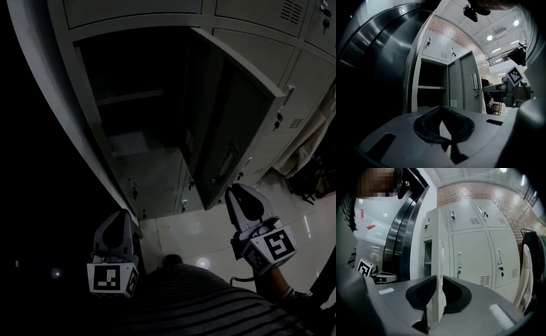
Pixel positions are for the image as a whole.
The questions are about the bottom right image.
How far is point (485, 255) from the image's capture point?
0.26m

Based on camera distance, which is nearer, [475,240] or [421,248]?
[475,240]

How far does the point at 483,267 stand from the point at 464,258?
140 millimetres

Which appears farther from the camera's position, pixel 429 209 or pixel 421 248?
pixel 429 209

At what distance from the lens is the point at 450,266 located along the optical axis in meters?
0.33

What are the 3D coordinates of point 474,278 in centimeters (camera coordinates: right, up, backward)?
(21.4, -17.0, -25.7)

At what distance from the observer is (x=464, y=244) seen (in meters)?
0.33

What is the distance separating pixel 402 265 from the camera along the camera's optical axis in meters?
0.30

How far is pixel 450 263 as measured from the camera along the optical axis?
33.8 cm

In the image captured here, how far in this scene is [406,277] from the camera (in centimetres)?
30.9

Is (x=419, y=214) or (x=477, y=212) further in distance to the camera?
(x=419, y=214)

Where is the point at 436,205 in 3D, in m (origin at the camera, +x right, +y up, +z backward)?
(-0.142, 1.334, -1.123)

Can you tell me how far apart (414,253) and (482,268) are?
0.55 m

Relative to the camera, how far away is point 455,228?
37.8 centimetres

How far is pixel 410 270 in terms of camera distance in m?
0.37

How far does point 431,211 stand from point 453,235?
51.9 centimetres

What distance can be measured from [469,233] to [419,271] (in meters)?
0.54
